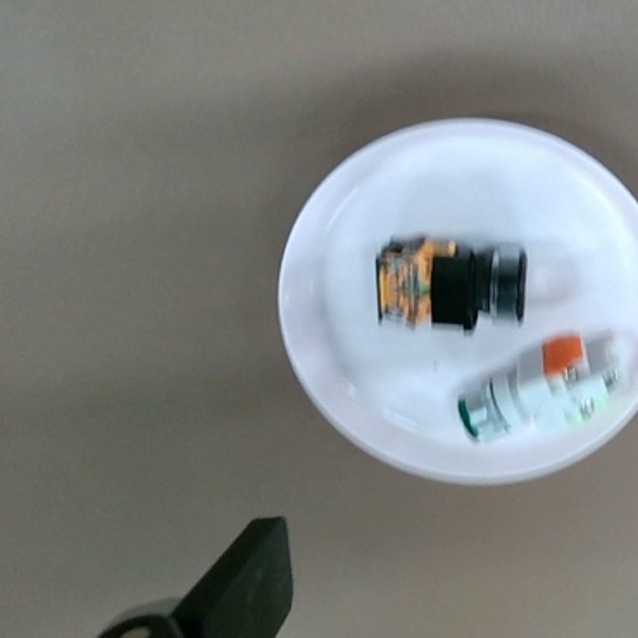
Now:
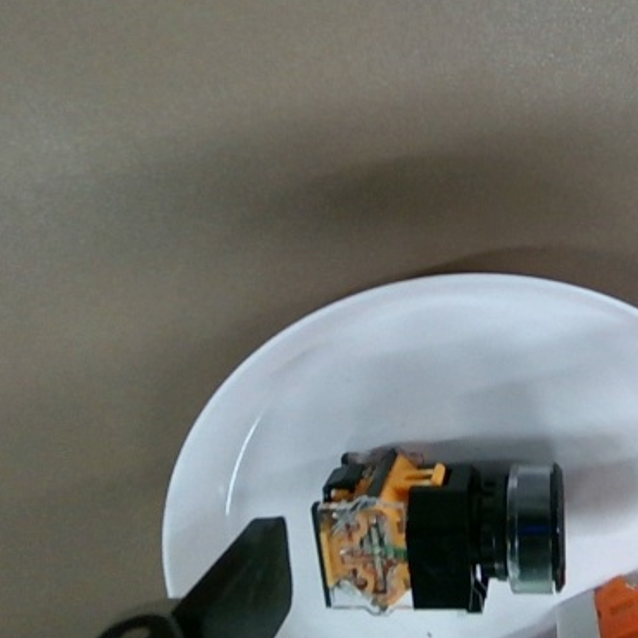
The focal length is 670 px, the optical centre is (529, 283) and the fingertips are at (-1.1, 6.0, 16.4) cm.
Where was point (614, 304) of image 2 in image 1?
[570, 152]
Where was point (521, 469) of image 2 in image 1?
[501, 252]
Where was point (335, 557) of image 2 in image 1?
[387, 290]
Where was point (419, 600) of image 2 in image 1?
[436, 319]
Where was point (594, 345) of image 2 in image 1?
[555, 179]
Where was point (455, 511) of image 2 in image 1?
[461, 270]
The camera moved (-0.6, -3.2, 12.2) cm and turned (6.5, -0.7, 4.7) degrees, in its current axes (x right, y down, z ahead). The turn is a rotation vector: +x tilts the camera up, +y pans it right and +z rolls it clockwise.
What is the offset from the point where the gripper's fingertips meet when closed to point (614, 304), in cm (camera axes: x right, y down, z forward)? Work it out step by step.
Same point in image 1: (570, 152)
Lens distortion: small
Corrected for the turn = (570, 152) rotated by (-6.5, 0.7, -4.7) degrees = (570, 226)
Shift in y = 226 − 304 = -78 px
Pixels from centre = 226 − 283 = -57 px
Depth = (focal length × move down − pixels from centre × move ahead) / shift = (670 × (-3.2) − (-57) × 12.2) / (-78) = (-2144 − (-695.4)) / (-78) = -1448.6 / (-78) = 18.6 cm
Right of the camera = (x − centre x) × depth / focal length = (614 − 529) × 18.6 / 670 = 2.4 cm
Down from the camera = (y − centre y) × depth / focal length = (304 − 283) × 18.6 / 670 = 0.6 cm
From the fingertips = (right, down, depth) − fingertips = (2.4, 0.6, 18.6) − (-1.1, 6.0, 16.4) = (3.5, -5.4, 2.2) cm
Is that point where the fingertips would close? no
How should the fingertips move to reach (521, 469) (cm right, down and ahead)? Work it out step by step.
Same point in image 1: (501, 252)
Lens distortion: small
Corrected for the turn = (501, 252) rotated by (-6.5, 0.7, -4.7) degrees = (510, 330)
Shift in y = 330 − 469 = -139 px
Pixels from centre = 330 − 283 = 47 px
Depth = (focal length × move down − pixels from centre × move ahead) / shift = (670 × (-3.2) − 47 × 12.2) / (-139) = (-2144 − 573.4) / (-139) = -2717.4 / (-139) = 19.5 cm
Right of the camera = (x − centre x) × depth / focal length = (521 − 529) × 19.5 / 670 = -0.2 cm
Down from the camera = (y − centre y) × depth / focal length = (469 − 283) × 19.5 / 670 = 5.4 cm
From the fingertips = (right, down, depth) − fingertips = (-0.2, 5.4, 19.5) − (-1.1, 6.0, 16.4) = (0.9, -0.6, 3.1) cm
Is that point where the fingertips would close? no
